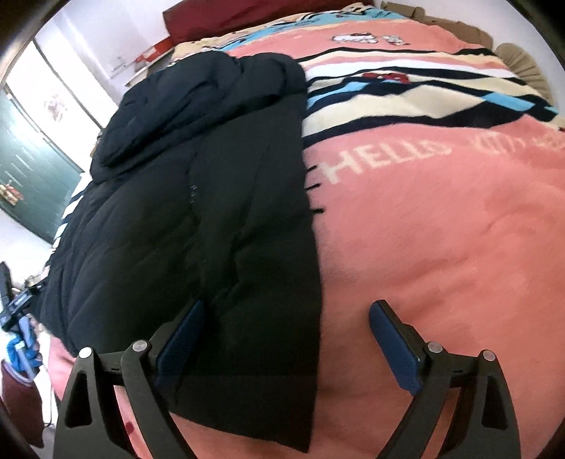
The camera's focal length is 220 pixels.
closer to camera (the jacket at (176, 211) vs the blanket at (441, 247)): The blanket
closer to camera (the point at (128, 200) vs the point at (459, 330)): The point at (459, 330)
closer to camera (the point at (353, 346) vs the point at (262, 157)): The point at (353, 346)
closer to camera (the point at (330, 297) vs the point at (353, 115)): The point at (330, 297)
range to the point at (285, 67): 22.6 centimeters
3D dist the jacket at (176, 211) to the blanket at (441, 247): 18.0 centimeters
